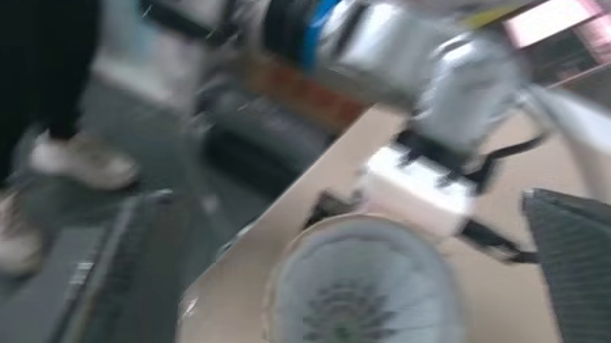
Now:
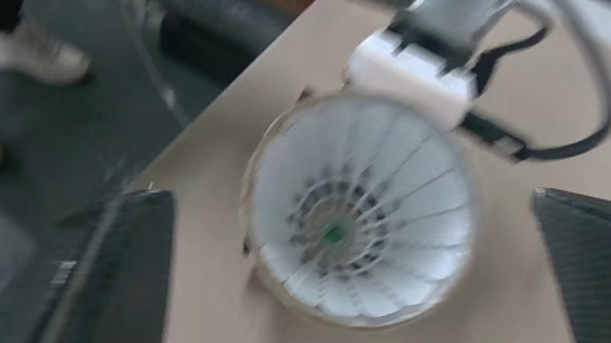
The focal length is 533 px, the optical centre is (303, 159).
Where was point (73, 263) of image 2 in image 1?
on the gripper
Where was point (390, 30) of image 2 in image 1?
[398, 141]
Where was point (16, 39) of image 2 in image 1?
[72, 148]
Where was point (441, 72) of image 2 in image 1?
[444, 181]
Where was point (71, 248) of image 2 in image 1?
on the gripper
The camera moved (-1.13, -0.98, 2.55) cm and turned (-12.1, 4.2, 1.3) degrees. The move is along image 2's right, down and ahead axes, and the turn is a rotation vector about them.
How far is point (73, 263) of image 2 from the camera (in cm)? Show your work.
Match in image 1: it moves with the camera, so can't triangulate
Depth: about 6.4 cm
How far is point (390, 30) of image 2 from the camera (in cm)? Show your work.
Match in image 1: (398, 141)
Lens distortion: small
With the camera's turn undone = (398, 141) rotated by (12.1, -4.2, -1.3) degrees = (359, 25)
Parallax in x = 359 - 390 = -31 px
Pixels from centre = 359 - 303 = 56 px
Depth = (focal length * move right - pixels from centre * move ahead) / parallax = (533 * (-1.13) - 56 * 2.55) / (-31) = (-602.29 - 142.8) / (-31) = -745.09 / (-31) = 24.0 cm
